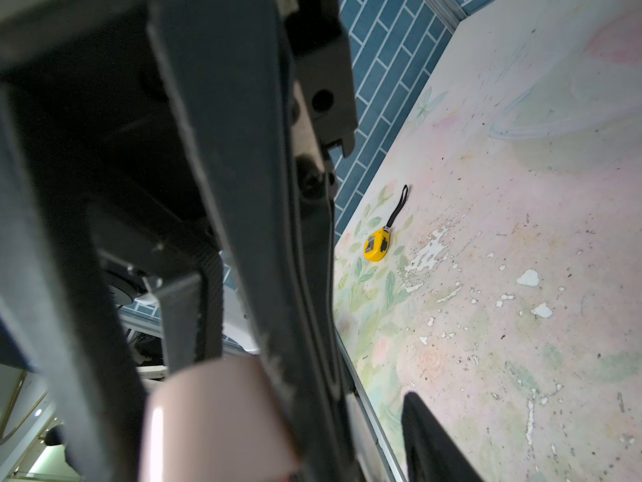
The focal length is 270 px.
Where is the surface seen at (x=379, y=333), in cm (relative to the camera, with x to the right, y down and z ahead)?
(9.7, 14.3, 43.7)

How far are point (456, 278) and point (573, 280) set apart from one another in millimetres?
125

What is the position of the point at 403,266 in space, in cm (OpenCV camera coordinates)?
(14.2, 4.2, 45.6)

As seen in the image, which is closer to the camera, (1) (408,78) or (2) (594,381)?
(2) (594,381)

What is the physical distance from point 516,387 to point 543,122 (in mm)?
302

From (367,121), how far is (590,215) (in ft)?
1.843

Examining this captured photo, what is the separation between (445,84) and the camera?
0.590 meters

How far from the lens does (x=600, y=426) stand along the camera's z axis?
185mm

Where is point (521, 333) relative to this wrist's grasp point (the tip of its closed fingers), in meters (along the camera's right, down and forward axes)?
(0.196, 0.032, 0.166)

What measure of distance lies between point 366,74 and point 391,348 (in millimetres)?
615

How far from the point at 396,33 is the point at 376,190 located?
36.9cm

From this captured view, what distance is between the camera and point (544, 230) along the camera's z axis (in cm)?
28.0

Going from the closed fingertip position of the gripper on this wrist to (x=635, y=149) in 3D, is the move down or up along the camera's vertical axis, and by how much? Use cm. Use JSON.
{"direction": "up", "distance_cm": 13.4}

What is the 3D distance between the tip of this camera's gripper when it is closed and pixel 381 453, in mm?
324

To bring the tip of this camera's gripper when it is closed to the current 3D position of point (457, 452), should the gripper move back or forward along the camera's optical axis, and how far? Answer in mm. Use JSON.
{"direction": "back", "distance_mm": 31}

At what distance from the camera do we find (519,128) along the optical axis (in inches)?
14.47

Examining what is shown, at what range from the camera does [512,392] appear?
0.242 meters

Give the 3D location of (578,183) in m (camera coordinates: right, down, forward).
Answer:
(0.267, -0.056, 0.272)

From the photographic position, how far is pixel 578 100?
31.1 centimetres

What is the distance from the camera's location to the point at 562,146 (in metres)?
0.302

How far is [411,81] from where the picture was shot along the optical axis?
2.360ft

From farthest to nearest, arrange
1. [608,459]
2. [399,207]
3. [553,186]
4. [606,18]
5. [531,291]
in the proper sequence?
[399,207] → [606,18] → [553,186] → [531,291] → [608,459]

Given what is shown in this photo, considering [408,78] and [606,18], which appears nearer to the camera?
[606,18]

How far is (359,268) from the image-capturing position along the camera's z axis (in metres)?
0.577

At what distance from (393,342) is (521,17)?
55.8 cm

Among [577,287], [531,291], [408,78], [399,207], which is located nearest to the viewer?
[577,287]

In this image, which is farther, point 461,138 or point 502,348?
point 461,138
